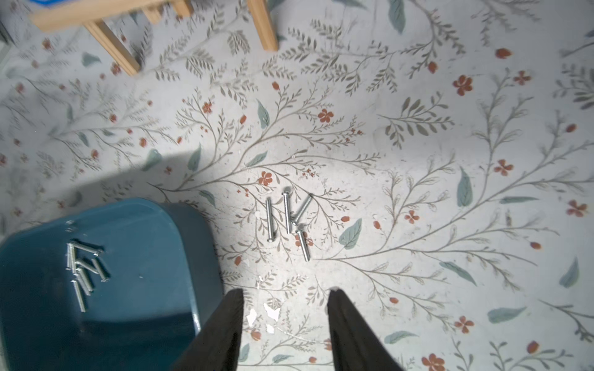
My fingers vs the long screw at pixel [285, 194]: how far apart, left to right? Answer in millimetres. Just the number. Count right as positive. -6
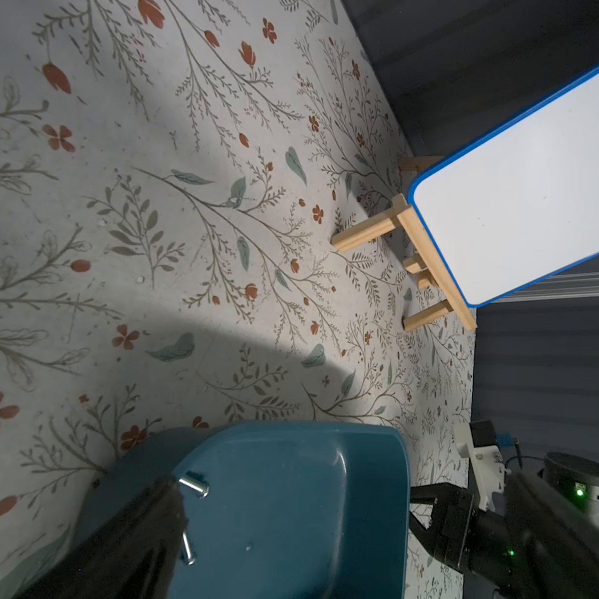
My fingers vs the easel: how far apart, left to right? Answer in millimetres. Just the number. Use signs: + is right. 84
